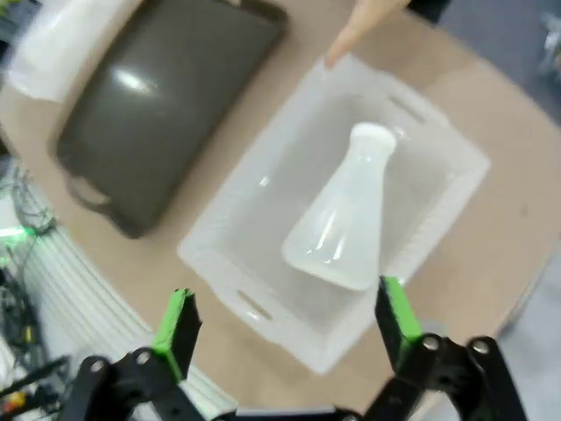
1. How far does the spot at pixel <254, 84> lie from the point of view of this shot? No need to be exact. Spell it out.
Forty centimetres.
2. I'm wondering how far the spot at pixel <328, 353> is from the spot at pixel <254, 84>. No need to be exact. Spell it out.
Thirty-five centimetres.
3. Depth check: is the spot at pixel <328, 353> in front of the spot at pixel <24, 186> from the camera's point of view? Write 1 for yes and 0 for no.
1
4. Which of the spot at pixel <294, 186> and the spot at pixel <373, 82> is at the greater distance from the camera?
The spot at pixel <294, 186>.
5. distance from camera to the spot at pixel <323, 283>? No need to be exact. Spell it out.
Thirty-nine centimetres.
6. What's the length of the vector from the spot at pixel <294, 186> to the spot at pixel <469, 134>? No need to be exact. Spell it out.
Twenty-four centimetres.
7. Camera-to-spot at pixel <469, 134> range? No need to be exact. Spell it out.
Thirty-five centimetres.
